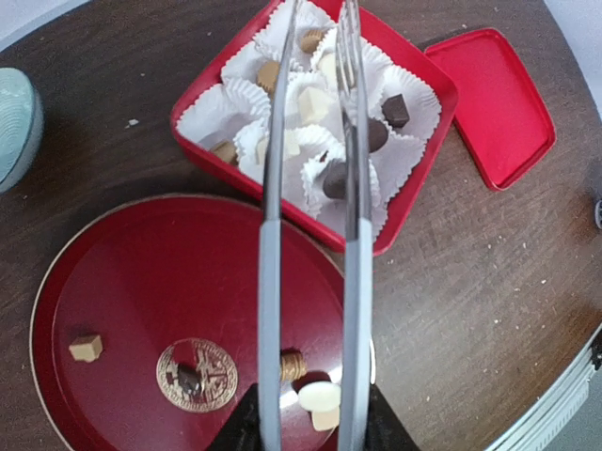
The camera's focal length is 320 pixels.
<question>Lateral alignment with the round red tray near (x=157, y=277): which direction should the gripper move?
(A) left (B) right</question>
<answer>(A)</answer>
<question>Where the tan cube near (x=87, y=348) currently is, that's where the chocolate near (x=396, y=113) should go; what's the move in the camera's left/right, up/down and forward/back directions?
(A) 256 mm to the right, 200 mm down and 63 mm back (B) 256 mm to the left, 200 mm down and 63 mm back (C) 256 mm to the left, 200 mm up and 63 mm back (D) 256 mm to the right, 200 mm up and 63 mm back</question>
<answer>(B)</answer>
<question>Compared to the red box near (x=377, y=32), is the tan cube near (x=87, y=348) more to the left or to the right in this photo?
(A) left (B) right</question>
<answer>(A)</answer>
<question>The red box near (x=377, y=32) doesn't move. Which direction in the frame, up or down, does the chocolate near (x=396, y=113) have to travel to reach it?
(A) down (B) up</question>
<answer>(B)</answer>
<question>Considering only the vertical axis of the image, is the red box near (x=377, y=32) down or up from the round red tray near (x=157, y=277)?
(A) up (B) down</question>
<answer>(A)</answer>
